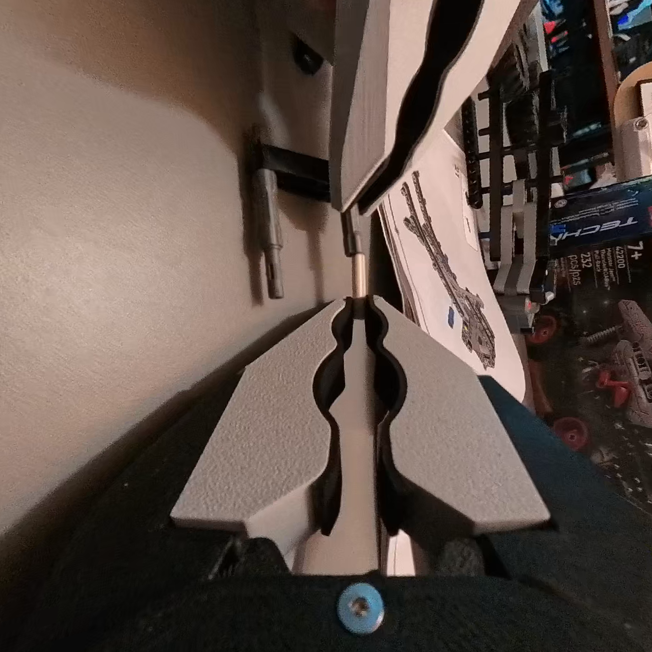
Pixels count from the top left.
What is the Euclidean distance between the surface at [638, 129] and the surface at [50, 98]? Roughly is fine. 48 cm
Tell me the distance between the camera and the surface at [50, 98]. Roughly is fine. 9 cm
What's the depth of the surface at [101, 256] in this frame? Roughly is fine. 10 cm
